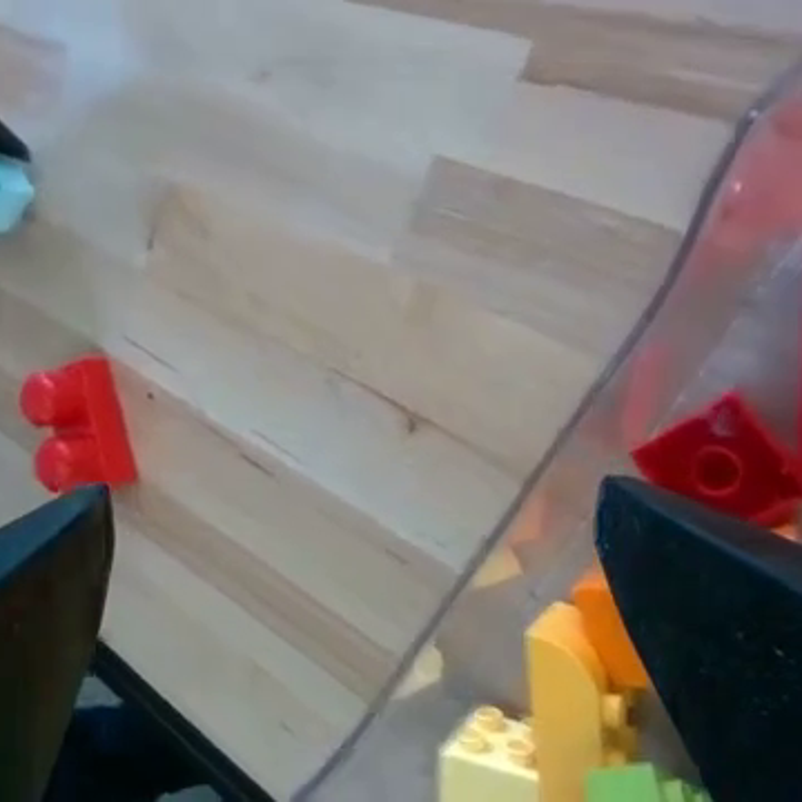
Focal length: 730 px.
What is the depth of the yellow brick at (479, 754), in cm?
22.5
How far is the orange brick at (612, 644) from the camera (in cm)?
20.1
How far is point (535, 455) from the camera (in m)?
0.246
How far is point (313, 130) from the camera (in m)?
0.287
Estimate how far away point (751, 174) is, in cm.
20.6
